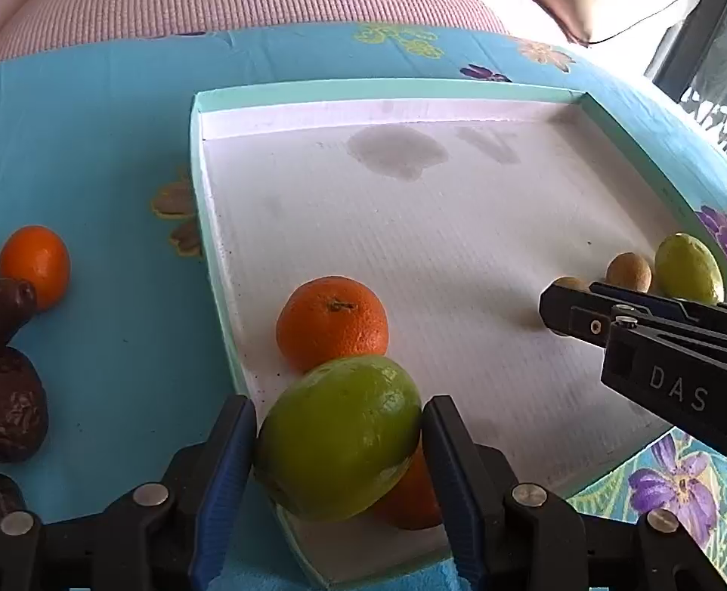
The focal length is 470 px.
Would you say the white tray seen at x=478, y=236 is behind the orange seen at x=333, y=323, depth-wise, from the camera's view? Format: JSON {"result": true}
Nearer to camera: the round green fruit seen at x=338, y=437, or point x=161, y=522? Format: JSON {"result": "point x=161, y=522"}
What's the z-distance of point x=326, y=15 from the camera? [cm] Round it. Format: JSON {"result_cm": 40}
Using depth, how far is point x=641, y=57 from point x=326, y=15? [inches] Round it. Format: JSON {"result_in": 21}
